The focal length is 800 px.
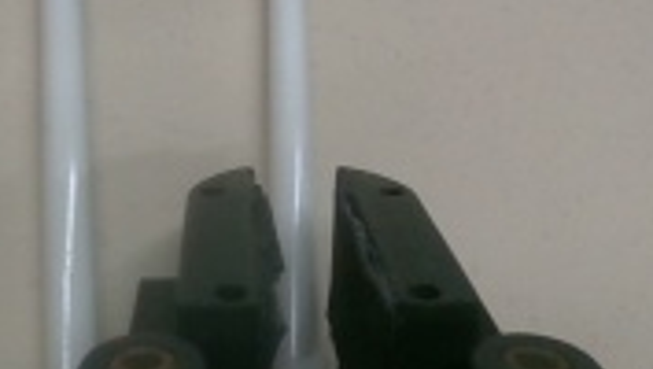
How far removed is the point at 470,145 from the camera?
136mm

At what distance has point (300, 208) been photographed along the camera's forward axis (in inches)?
4.05

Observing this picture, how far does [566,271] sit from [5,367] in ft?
0.29

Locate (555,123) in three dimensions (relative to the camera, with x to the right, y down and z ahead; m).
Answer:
(0.039, -0.011, 0.146)

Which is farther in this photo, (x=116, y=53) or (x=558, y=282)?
(x=558, y=282)

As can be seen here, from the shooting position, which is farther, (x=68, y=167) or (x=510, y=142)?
(x=510, y=142)

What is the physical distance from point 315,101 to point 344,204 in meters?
0.03

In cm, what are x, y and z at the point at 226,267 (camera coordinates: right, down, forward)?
(-1.0, 0.8, 7.9)

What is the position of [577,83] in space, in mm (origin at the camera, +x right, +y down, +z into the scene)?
(44, -18, 150)

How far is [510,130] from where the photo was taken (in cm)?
14.1

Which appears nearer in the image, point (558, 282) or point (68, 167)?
point (68, 167)

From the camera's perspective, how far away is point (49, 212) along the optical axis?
0.10m

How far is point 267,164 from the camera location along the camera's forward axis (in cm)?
10.7

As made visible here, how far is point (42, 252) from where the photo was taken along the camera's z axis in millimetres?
101

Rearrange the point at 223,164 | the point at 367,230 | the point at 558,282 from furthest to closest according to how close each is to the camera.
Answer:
the point at 558,282, the point at 223,164, the point at 367,230

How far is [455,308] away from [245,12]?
0.222ft

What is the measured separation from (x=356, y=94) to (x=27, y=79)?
0.167 ft

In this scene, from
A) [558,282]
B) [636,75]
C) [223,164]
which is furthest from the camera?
[636,75]

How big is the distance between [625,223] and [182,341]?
100 millimetres

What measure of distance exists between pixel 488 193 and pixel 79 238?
6.7 cm

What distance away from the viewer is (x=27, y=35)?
0.11 meters

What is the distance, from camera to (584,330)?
136 mm

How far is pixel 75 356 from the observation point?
99 millimetres
